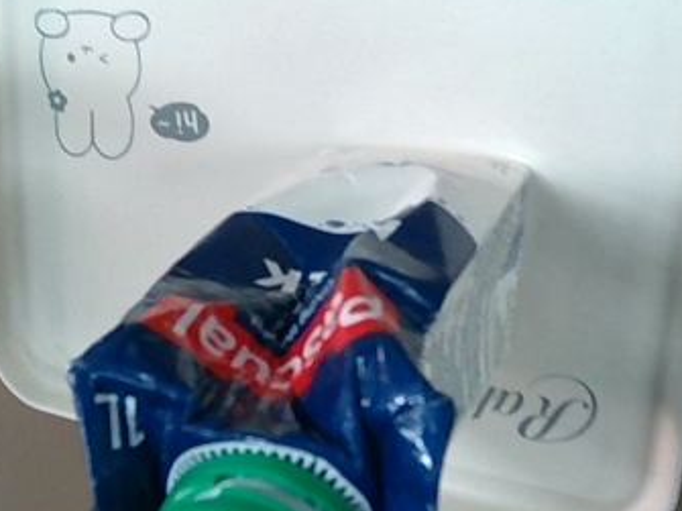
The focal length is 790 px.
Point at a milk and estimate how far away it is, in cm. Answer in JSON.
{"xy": [292, 426], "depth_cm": 9.7}
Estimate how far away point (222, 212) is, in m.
0.32
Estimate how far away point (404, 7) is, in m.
0.28
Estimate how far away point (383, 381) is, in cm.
9.6
